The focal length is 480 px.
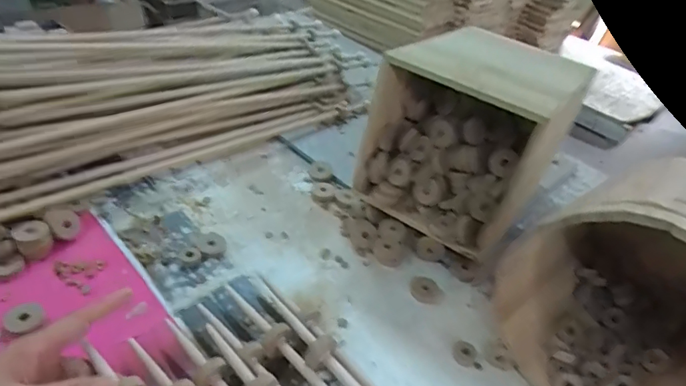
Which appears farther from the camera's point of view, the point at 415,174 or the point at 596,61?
the point at 596,61

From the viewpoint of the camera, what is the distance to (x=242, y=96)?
0.765 meters

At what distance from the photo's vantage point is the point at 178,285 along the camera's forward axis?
0.539 meters

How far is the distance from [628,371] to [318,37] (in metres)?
0.711

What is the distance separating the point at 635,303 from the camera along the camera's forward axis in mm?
556

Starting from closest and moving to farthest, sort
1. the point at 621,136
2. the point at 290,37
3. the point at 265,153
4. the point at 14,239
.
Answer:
the point at 14,239
the point at 265,153
the point at 290,37
the point at 621,136

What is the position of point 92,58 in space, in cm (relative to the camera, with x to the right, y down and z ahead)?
(-35.6, -19.1, 67.6)

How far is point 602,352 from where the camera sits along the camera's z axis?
20.37 inches

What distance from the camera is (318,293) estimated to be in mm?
551

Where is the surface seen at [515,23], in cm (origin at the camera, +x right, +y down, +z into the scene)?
(51.9, -51.1, 146.2)

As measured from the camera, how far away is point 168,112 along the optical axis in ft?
2.266

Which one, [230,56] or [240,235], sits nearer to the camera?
[240,235]

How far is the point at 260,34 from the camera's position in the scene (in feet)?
2.744

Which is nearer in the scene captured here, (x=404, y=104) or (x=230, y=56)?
(x=404, y=104)

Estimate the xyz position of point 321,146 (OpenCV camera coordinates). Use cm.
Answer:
(-3.6, -7.8, 79.5)

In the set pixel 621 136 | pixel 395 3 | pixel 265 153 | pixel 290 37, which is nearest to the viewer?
pixel 265 153

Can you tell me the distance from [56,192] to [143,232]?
10.9 cm

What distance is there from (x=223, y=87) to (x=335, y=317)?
0.410m

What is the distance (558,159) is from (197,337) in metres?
0.670

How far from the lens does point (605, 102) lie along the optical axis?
6.797 ft

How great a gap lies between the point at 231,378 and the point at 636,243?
49.6cm

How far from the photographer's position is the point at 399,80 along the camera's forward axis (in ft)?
1.942

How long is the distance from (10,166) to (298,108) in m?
0.422
